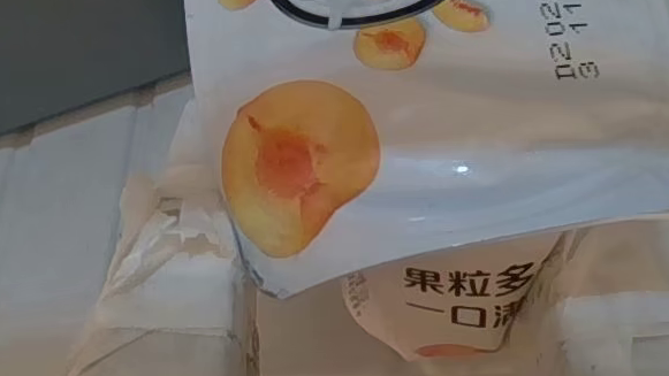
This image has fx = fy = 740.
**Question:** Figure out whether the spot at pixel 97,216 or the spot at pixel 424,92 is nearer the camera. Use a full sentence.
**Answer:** Comparing the spot at pixel 424,92 with the spot at pixel 97,216, the nearer to the camera is the spot at pixel 424,92.

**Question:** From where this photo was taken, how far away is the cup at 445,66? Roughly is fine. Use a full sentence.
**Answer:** The cup at 445,66 is at a depth of 9 centimeters.

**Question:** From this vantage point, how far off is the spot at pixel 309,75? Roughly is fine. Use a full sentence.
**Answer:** The spot at pixel 309,75 has a depth from the camera of 9 centimeters.

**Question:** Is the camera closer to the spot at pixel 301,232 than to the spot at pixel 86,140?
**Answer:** yes

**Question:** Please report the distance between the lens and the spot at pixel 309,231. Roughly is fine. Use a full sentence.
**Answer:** The z-distance from the camera to the spot at pixel 309,231 is 9 centimeters.

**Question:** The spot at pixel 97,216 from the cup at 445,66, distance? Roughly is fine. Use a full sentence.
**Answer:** The vector from the spot at pixel 97,216 to the cup at 445,66 has a length of 16 centimeters.

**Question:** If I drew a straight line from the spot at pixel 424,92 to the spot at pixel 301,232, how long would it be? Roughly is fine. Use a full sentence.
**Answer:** The distance separating the spot at pixel 424,92 and the spot at pixel 301,232 is roughly 2 centimeters.

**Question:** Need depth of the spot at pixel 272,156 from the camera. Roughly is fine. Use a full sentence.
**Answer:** The image puts the spot at pixel 272,156 at a depth of 9 centimeters.

